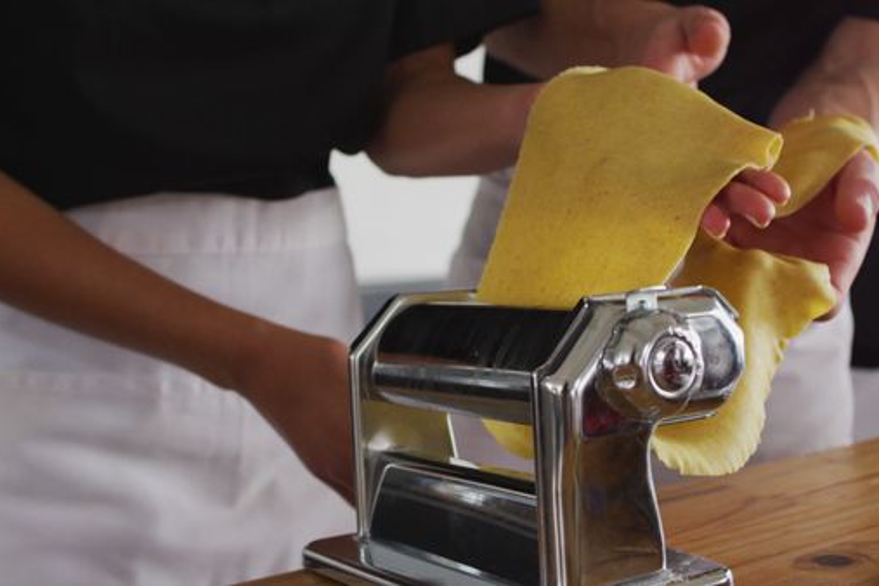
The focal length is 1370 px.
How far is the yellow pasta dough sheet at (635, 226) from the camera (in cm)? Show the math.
Endpoints: (814, 118), (691, 476)
Physical span ~ 14.7 cm
Span in pixels = sqrt((814 - 691)**2 + (476 - 118)**2) = 379 px
Depth = focal length * physical span / span in pixels = 1370 * 14.7 / 379 = 53.1 cm
